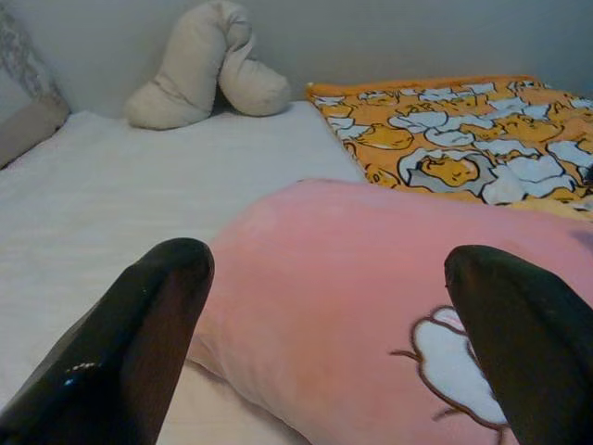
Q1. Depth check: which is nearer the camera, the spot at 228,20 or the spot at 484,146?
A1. the spot at 484,146

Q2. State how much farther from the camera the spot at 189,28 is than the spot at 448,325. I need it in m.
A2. 0.783 m

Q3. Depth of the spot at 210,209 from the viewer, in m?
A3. 0.661 m

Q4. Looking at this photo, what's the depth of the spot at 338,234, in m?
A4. 0.328 m

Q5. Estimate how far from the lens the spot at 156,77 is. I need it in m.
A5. 1.089 m

